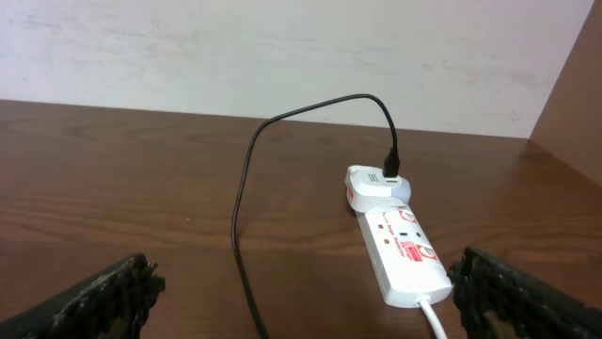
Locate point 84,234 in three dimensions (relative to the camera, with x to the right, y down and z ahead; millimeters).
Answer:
(-221, 69, 312)

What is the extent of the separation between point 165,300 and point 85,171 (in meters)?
0.249

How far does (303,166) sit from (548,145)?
0.543 metres

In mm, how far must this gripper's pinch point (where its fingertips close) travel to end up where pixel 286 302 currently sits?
192

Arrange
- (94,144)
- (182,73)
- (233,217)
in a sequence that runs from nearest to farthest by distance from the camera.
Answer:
(233,217) < (94,144) < (182,73)

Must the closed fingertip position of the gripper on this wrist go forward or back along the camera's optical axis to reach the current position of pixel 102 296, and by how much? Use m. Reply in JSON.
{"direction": "back", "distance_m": 0.026}

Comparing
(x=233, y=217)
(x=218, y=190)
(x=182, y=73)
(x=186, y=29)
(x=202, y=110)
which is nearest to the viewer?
(x=233, y=217)

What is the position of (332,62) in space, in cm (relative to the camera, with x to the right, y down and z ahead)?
(6.4, -19.8, 57.4)

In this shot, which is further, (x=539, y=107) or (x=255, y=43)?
(x=539, y=107)

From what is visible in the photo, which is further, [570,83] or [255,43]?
[570,83]

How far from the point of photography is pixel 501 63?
1.941 feet

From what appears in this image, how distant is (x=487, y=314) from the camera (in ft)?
0.260

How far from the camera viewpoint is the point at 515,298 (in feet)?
0.228

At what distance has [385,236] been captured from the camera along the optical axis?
1.049 ft

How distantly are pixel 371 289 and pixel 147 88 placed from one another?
1.709 ft

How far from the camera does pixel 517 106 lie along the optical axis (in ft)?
2.101

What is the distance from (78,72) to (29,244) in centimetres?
37.2

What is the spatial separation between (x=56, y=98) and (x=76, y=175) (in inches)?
10.71

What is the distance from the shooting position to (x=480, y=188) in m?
0.472

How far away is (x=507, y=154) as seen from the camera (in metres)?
0.594

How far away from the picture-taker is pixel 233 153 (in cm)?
47.9

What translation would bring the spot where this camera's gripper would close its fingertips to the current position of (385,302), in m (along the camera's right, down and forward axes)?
(0.080, 0.088, 0.183)

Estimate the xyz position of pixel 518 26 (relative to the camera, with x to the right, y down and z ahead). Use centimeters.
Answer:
(40.7, -26.0, 55.7)

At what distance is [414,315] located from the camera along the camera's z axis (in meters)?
0.266

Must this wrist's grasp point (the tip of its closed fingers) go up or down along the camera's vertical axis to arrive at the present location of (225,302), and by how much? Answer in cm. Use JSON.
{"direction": "down", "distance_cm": 8.1}

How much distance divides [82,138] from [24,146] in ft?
0.233
